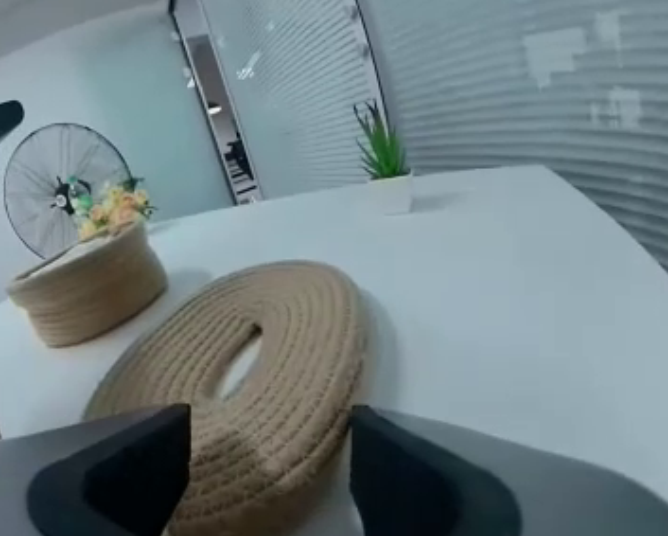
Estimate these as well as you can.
From where the camera sits, does the spot at pixel (x=282, y=311) lie nearer than the spot at pixel (x=229, y=27)? Yes or no? Answer: yes
From where the camera sits, does the spot at pixel (x=458, y=230) lie nearer than the spot at pixel (x=422, y=303)? Yes or no? Answer: no
From where the camera sits, does the spot at pixel (x=80, y=279) lie nearer than the spot at pixel (x=188, y=396)? Yes or no? Answer: no
Along the viewing direction, how far away is the spot at pixel (x=87, y=345) in m? Number only. Answer: 0.207
